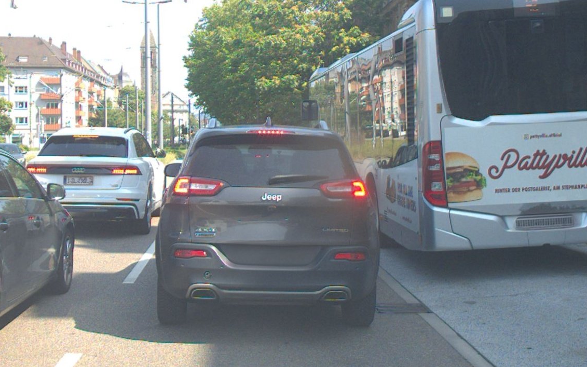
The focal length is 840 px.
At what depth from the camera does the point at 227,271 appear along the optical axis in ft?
20.7

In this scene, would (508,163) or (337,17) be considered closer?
(508,163)

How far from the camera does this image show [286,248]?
251 inches

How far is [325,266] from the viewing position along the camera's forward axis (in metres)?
6.36

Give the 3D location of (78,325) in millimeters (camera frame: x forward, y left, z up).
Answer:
(6816, 1756, -1103)

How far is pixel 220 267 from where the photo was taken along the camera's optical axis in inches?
247

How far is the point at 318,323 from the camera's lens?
6.89 metres

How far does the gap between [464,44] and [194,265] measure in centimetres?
412

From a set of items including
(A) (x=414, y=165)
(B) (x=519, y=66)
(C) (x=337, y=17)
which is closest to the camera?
(B) (x=519, y=66)

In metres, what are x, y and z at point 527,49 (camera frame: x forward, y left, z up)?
(8.89, -2.45, 1.34)

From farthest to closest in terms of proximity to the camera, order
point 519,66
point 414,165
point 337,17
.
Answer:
1. point 337,17
2. point 414,165
3. point 519,66

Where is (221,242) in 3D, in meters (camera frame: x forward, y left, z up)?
(6.38, 0.55, -0.43)

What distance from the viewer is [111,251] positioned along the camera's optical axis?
11380 mm

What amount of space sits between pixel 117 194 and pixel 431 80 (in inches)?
222

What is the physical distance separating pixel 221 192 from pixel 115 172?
6625mm

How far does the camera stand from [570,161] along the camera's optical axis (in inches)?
354

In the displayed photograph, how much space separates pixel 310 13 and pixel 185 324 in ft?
194

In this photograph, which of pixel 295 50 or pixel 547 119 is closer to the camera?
pixel 547 119

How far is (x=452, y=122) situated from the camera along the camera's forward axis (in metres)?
8.87

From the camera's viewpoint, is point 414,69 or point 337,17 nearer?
point 414,69

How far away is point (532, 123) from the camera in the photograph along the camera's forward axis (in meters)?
8.95

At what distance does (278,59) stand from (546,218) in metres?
61.5

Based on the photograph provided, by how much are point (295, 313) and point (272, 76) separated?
59.9 m
